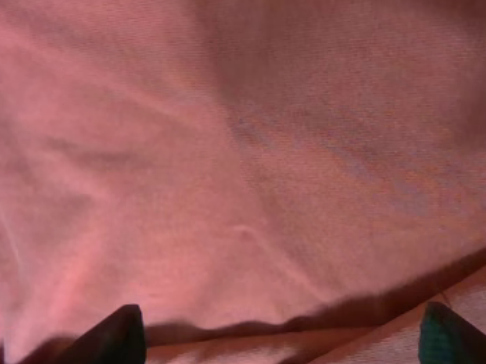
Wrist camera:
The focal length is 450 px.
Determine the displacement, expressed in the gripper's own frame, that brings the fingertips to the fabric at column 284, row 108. 0.1 centimetres right, then 3.4 centimetres up, then 5.7 centimetres forward
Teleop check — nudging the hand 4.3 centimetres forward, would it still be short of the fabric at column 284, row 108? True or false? true
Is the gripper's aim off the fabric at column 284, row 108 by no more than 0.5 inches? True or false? false
